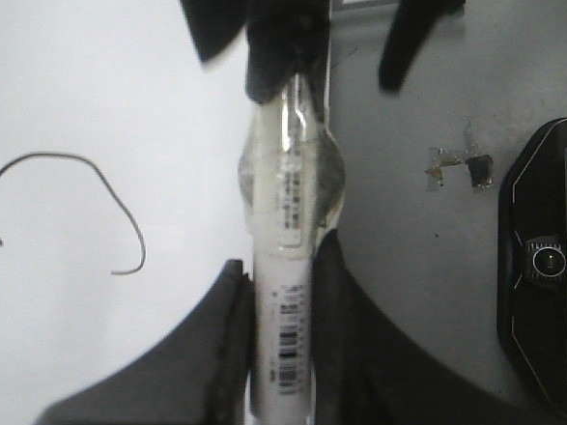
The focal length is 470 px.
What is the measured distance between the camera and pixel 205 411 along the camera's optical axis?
0.196ft

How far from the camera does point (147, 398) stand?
62 mm

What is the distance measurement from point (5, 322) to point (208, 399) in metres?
0.267

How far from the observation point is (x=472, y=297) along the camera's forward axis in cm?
100.8

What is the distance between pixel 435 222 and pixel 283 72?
1.019m

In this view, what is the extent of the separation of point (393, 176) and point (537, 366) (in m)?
0.493

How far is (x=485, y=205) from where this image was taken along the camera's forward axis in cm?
103.3

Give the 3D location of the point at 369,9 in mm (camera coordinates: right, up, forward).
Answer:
(225, 533, 1220)

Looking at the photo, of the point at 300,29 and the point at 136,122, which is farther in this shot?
the point at 136,122

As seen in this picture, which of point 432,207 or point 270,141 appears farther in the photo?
point 432,207

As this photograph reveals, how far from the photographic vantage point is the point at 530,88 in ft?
3.591

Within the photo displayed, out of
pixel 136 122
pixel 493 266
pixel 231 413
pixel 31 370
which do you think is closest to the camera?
pixel 231 413

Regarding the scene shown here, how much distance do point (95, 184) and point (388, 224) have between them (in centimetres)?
87.3

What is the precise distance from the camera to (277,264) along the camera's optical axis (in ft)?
0.347

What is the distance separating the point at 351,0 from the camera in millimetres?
1192

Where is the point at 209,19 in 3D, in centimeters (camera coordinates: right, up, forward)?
(-1.9, 4.8, 11.7)

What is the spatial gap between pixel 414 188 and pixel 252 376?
1047 mm

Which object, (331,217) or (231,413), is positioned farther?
(331,217)

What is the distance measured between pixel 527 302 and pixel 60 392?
0.806 metres

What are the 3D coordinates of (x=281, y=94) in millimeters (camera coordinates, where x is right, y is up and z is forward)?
(0, 27, 105)

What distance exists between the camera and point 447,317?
3.346 ft

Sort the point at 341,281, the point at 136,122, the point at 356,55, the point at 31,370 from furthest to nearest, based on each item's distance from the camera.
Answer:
the point at 356,55, the point at 136,122, the point at 31,370, the point at 341,281

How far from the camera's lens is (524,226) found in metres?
0.888
